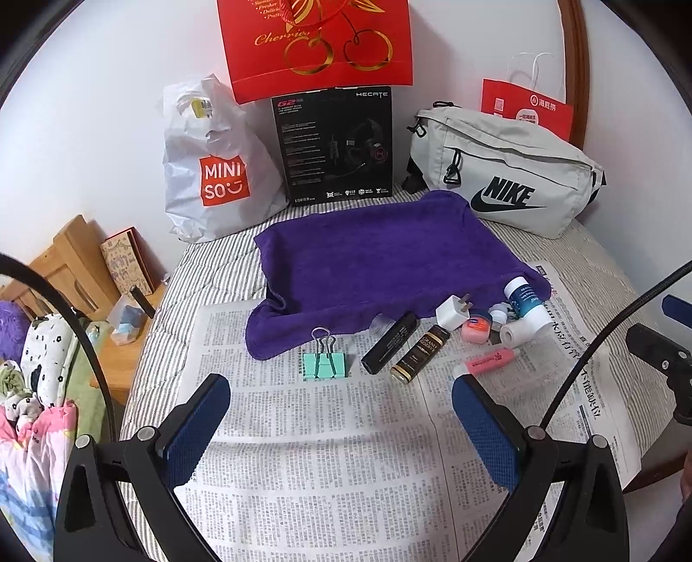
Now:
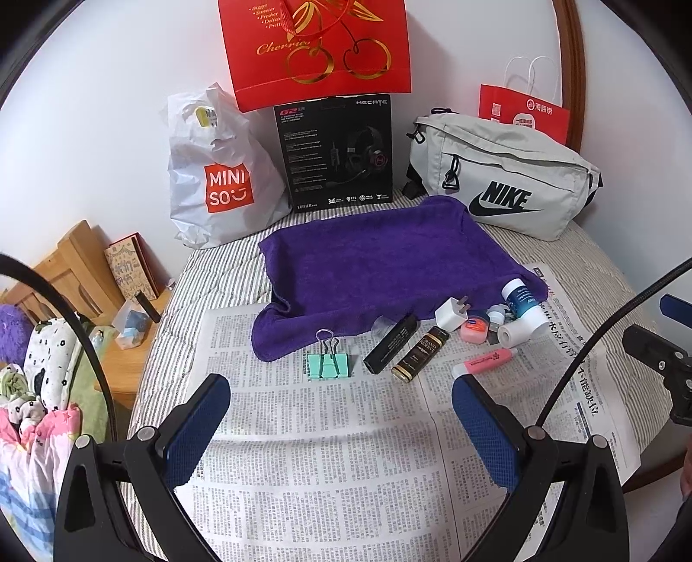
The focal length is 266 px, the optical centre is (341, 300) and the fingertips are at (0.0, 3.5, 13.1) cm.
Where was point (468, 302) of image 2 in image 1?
[470, 301]
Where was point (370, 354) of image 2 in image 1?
[368, 353]
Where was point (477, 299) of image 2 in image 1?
[479, 298]
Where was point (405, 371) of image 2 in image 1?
[404, 371]
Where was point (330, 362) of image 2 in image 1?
[326, 361]
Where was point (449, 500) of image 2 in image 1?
[449, 506]
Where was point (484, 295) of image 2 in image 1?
[486, 294]
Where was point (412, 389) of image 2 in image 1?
[411, 391]
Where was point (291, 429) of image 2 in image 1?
[285, 432]
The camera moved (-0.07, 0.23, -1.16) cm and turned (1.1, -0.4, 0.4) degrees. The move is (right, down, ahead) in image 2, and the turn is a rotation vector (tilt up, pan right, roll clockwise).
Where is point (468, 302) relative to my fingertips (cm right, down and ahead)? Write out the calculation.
Match in image 1: (470, 301)
Lens distortion: small
Corrected for the turn = (470, 301) rotated by (-1.1, 0.4, -0.4) degrees = (472, 305)
Parallax in x = 472 - 468 = 4 px, too small to triangulate
Estimated depth ≈ 30.3 cm
Right of the camera ≈ 15.7 cm
Down from the camera ≈ 0.3 cm
Offset = (right, down, depth) - fingertips = (15.7, 0.3, 30.3) - (0.0, 3.5, 13.1) = (15.7, -3.2, 17.2) cm
Between the fingers? no
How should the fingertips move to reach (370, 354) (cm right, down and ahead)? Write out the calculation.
Match in image 1: (368, 353)
Lens distortion: small
Corrected for the turn = (368, 353) rotated by (-1.1, 0.4, -0.4) degrees = (370, 358)
Parallax in y = 358 - 354 = 4 px, too small to triangulate
Estimated depth ≈ 27.2 cm
Right of the camera = (x - centre x) × depth / focal length = (370 - 341) × 27.2 / 266 = 3.0 cm
Down from the camera = (y - centre y) × depth / focal length = (354 - 300) × 27.2 / 266 = 5.5 cm
Offset = (right, down, depth) - fingertips = (3.0, 5.5, 27.2) - (0.0, 3.5, 13.1) = (3.0, 2.0, 14.1) cm
Between the fingers? no
